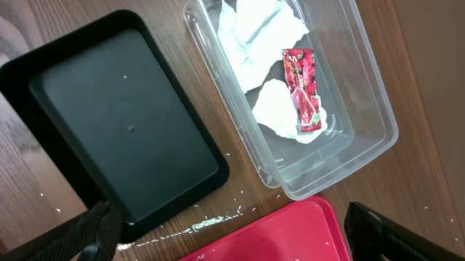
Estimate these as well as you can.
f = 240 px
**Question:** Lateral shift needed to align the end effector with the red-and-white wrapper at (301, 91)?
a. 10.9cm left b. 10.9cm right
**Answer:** b

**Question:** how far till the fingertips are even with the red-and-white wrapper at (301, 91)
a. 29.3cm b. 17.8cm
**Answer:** a

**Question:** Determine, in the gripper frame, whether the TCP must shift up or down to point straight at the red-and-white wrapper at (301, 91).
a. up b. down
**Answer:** b

